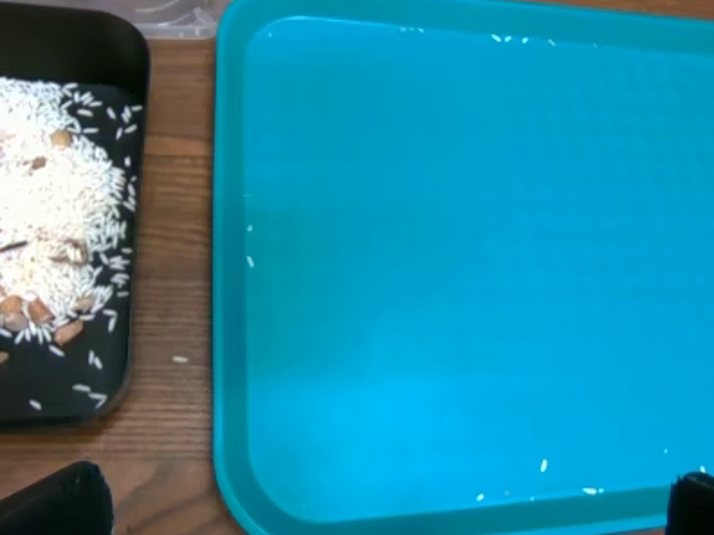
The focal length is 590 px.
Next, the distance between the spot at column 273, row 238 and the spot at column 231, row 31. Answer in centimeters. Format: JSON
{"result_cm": 11.6}

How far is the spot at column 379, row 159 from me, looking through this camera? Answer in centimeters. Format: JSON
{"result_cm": 31.7}

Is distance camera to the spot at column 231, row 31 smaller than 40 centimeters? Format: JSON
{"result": true}

